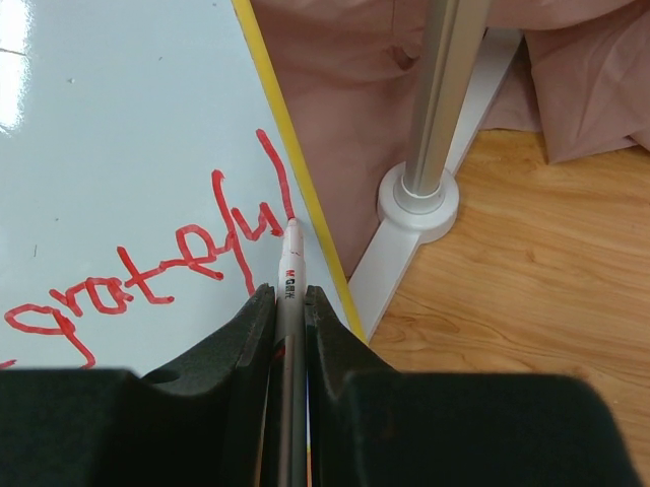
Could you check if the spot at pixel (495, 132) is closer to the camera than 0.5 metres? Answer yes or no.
yes
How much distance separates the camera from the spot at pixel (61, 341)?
0.184 metres
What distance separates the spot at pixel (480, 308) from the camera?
0.312 metres
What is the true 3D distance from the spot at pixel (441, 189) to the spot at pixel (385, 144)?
0.069 metres
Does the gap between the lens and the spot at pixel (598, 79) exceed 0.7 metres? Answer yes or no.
no
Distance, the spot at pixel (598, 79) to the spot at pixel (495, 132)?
0.093 metres
